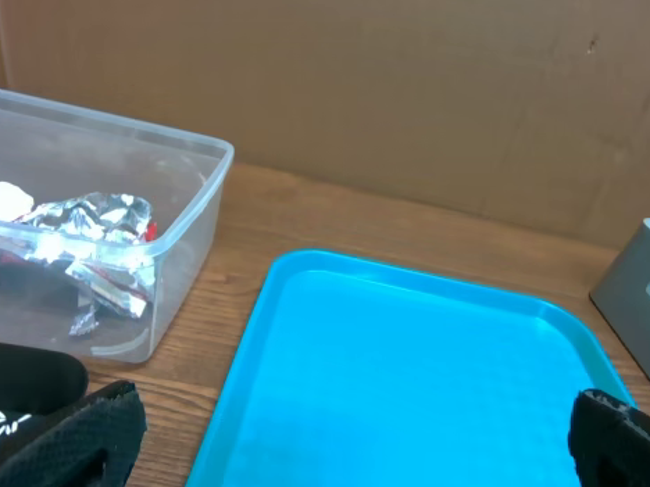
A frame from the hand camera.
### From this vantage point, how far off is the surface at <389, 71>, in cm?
Roughly 54.4 centimetres

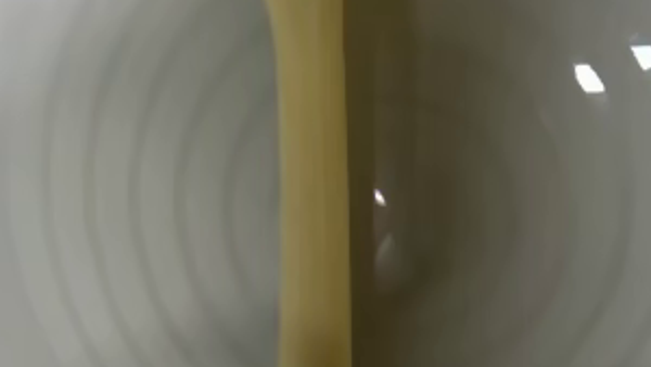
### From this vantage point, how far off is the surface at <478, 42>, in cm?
Roughly 9.1 centimetres

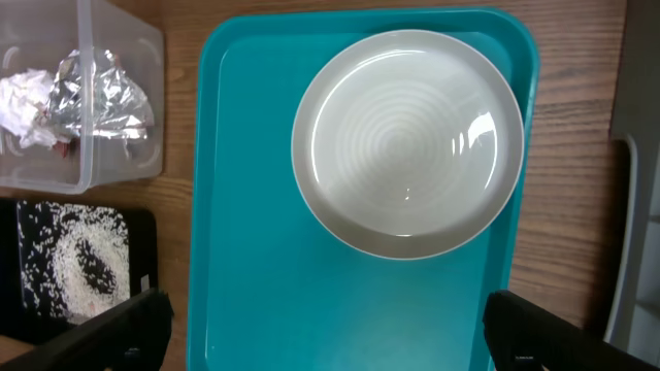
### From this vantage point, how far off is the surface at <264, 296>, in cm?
Roughly 35.2 centimetres

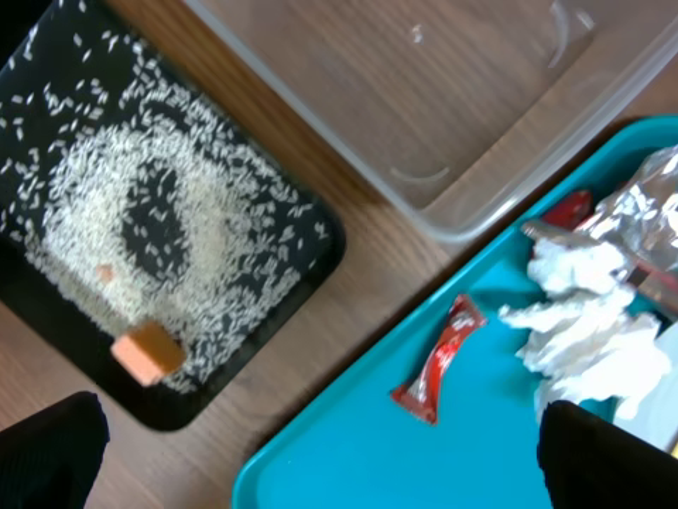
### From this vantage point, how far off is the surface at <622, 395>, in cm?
Roughly 27.6 centimetres

